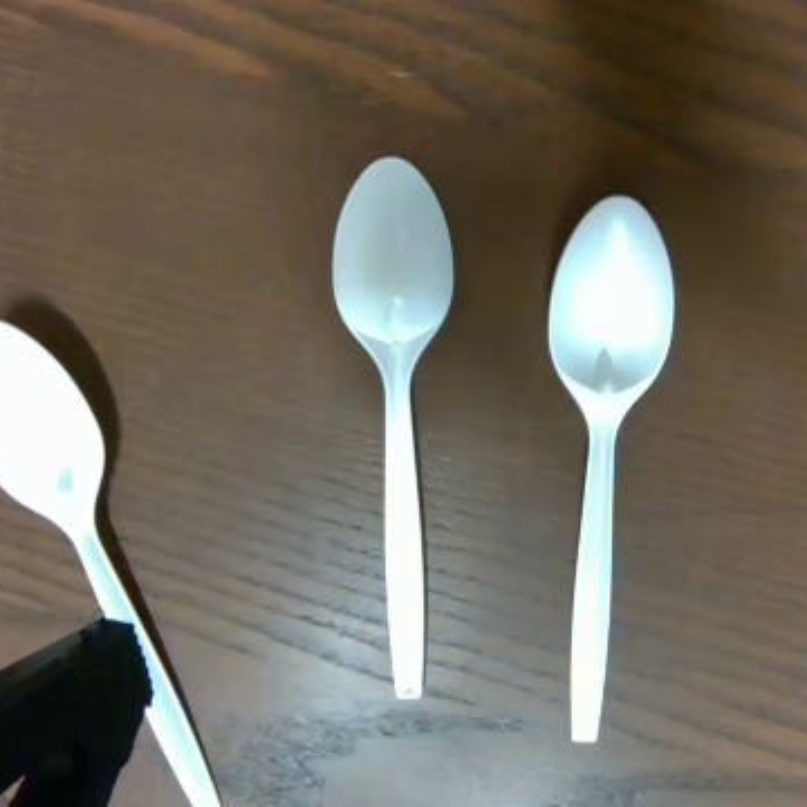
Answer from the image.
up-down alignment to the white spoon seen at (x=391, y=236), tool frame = 0.8 in up
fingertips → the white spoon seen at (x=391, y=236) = 6.1 in
